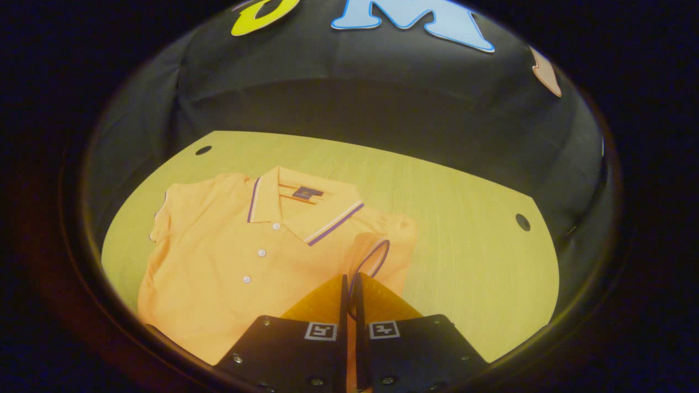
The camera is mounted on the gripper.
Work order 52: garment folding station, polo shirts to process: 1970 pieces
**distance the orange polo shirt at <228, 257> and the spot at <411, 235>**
Around 9.0 inches, point to point.

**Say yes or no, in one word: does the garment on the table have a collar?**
Yes

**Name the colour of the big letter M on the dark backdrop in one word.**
Blue

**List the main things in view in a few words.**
Polo shirt, table, gripper, dark backdrop, letters

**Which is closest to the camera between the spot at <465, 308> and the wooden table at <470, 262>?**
It's the spot at <465, 308>.

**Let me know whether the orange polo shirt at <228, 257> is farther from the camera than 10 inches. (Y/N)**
N

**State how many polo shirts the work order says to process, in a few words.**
1970 pieces

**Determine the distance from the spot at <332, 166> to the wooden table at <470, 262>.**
About 11.2 inches.

